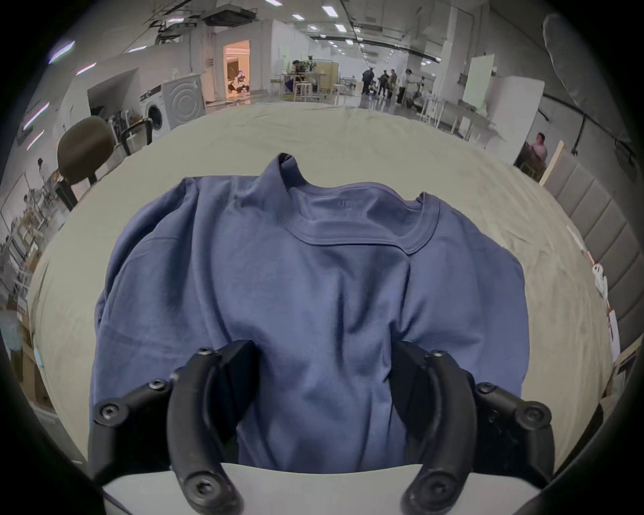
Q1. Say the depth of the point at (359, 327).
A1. Around 132 millimetres.

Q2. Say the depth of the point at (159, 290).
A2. Around 133 millimetres.

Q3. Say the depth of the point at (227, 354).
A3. Around 89 millimetres.

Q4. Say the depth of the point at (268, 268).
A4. Around 157 millimetres.

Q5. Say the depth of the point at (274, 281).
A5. Around 150 millimetres.

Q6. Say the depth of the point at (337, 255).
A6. Around 161 millimetres.

